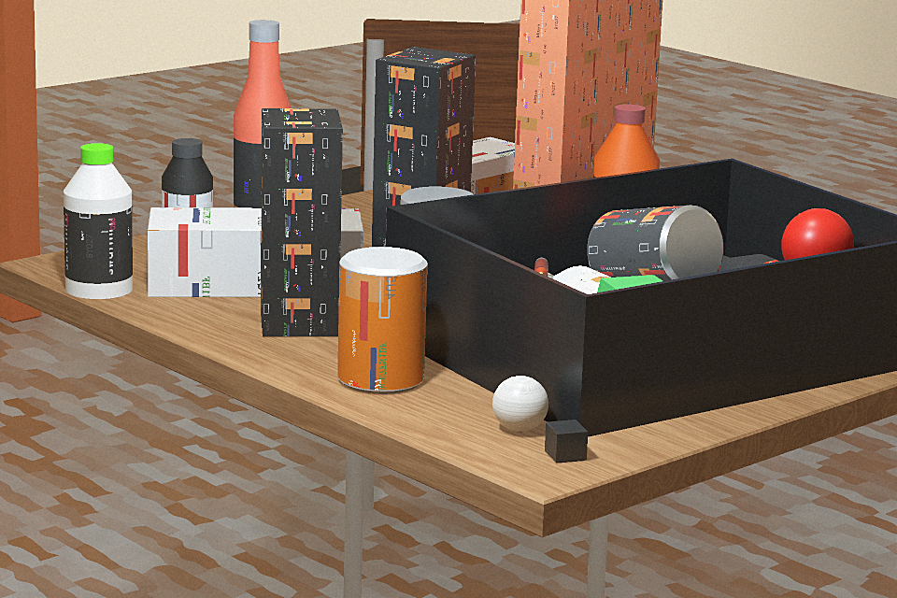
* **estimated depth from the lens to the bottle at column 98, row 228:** 2.14 m.
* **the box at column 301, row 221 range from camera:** 2.04 m.
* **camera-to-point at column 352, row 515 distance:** 3.54 m.
